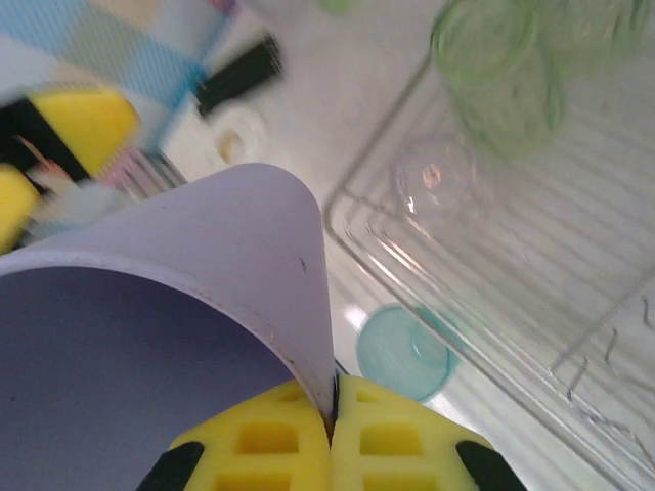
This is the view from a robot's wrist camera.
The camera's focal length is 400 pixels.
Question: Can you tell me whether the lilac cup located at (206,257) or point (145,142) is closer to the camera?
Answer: The lilac cup located at (206,257).

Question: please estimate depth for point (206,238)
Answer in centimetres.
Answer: 8.2 cm.

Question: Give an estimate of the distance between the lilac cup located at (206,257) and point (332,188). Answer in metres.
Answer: 0.409 m.

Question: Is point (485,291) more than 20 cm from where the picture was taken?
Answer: Yes.

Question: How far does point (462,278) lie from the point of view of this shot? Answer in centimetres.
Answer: 38.8 cm.

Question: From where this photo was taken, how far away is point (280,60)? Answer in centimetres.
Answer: 53.7 cm.

